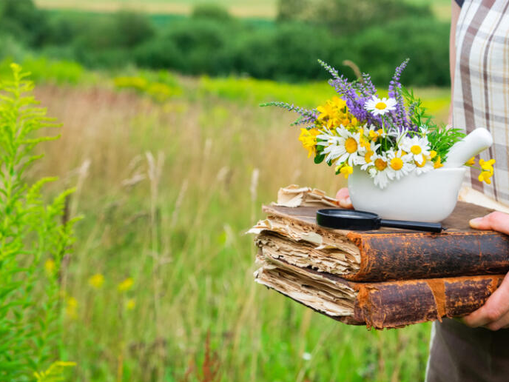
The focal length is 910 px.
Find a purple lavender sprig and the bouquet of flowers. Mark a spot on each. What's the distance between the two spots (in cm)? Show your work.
Purple lavender sprig: at (399, 97), depth ≈ 99.1 cm
Bouquet of flowers: at (376, 131), depth ≈ 96.8 cm
Gap in the image plane ≈ 4.7 cm
Depth gap = 99.1 − 96.8 = 2.3 cm
Straight-line distance = √(gap in the image plane² + depth gap²) = √(4.7² + 2.3²) = 5.2 cm
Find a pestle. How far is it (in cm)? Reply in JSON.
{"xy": [468, 147], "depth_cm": 98.4}
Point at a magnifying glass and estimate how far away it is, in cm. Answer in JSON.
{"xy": [365, 221], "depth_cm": 92.9}
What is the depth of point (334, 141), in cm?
96.6
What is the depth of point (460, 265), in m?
0.961
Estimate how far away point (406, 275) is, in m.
0.933
